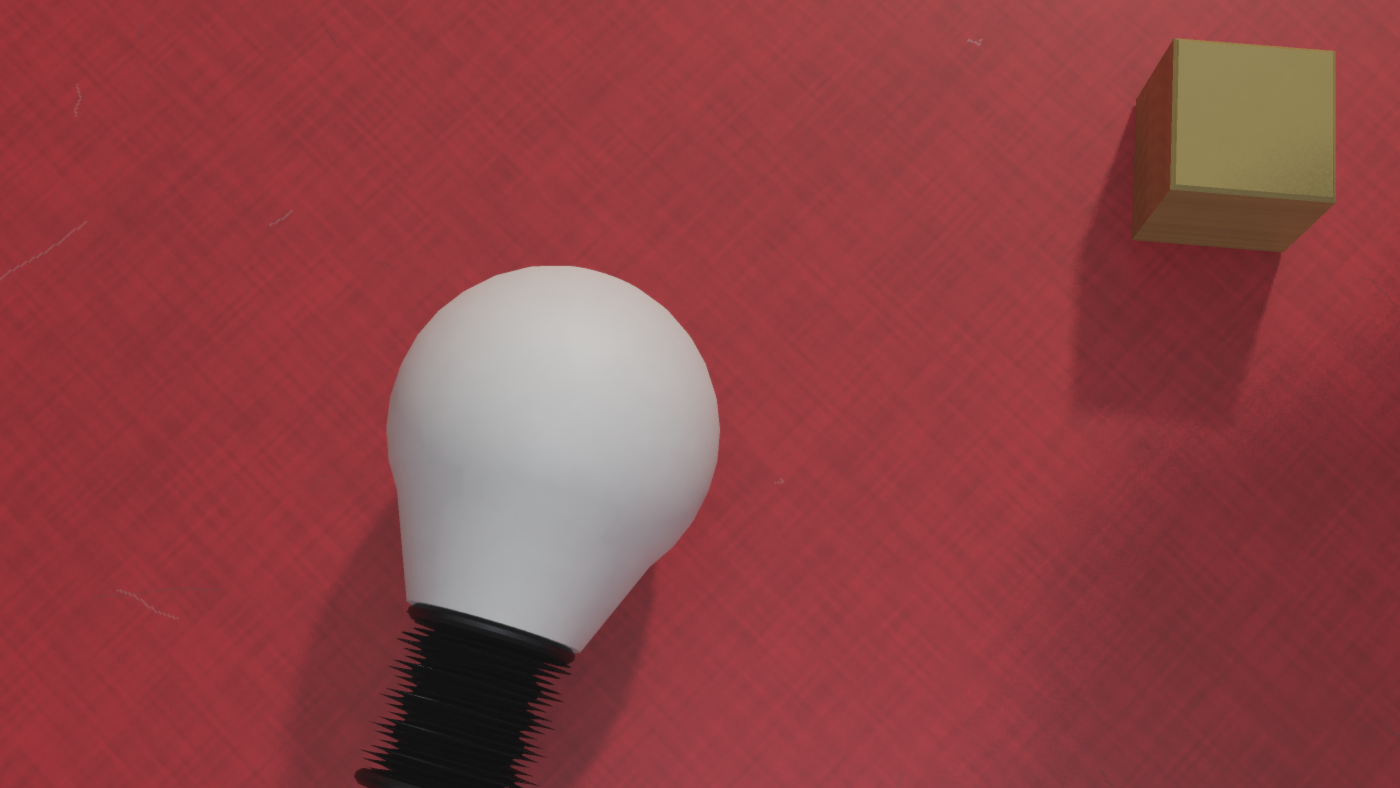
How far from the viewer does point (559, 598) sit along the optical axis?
0.233 metres

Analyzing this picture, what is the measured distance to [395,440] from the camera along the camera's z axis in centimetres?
24.0

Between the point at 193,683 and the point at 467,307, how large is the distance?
80mm

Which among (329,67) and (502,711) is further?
(329,67)

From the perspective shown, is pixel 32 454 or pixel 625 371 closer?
pixel 625 371

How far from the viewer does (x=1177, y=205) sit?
10.46 inches

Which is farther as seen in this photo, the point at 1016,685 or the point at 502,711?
the point at 1016,685

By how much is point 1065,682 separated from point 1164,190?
0.078 m

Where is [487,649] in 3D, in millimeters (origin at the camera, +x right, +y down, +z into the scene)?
(-29, 35, 235)

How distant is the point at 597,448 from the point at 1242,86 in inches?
4.63

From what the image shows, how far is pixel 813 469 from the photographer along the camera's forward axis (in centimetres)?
27.4

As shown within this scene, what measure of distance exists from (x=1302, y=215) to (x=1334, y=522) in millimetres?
50

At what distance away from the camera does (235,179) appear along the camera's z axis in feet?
0.940

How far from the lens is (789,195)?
28.5 centimetres

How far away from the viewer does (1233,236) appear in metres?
0.277

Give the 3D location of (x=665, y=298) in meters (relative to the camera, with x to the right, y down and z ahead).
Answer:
(-0.006, -0.016, 0.281)

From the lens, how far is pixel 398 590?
270 mm
